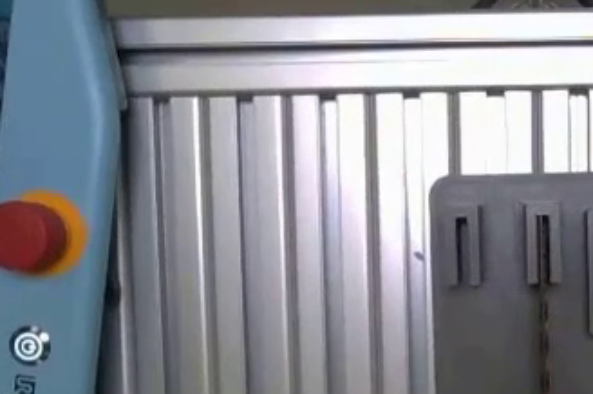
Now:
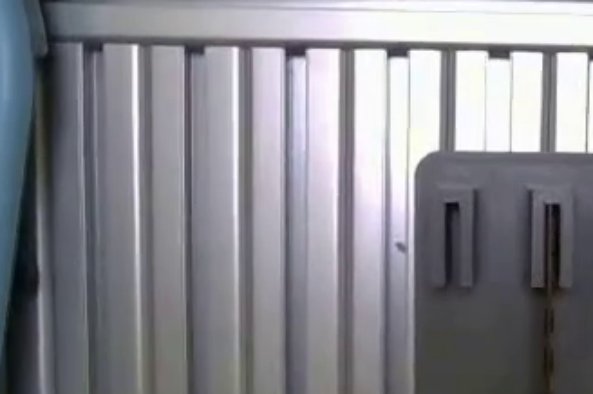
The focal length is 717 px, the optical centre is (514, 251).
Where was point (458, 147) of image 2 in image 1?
[464, 171]
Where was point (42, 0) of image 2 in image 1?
[121, 65]
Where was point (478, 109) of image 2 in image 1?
[479, 138]
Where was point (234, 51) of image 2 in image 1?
[276, 99]
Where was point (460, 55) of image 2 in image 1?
[462, 95]
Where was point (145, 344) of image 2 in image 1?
[209, 343]
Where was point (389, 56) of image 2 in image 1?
[405, 98]
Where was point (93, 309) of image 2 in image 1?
[165, 316]
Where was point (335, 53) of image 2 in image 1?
[360, 97]
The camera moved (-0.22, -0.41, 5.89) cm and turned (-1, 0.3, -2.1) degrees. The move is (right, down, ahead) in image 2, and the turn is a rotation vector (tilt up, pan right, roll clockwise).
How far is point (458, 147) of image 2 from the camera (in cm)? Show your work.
Same point in image 1: (464, 171)
Lens distortion: small
Without the rotation = (464, 171) rotated by (1, -0.3, 2.1) degrees = (463, 156)
Parallax in y = 156 − 147 = 9 px, too small to triangulate
Estimated depth ≈ 28.1 cm
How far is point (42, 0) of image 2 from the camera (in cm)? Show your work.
Same point in image 1: (121, 65)
Lens distortion: too large to triangulate
Estimated depth ≈ 27.7 cm
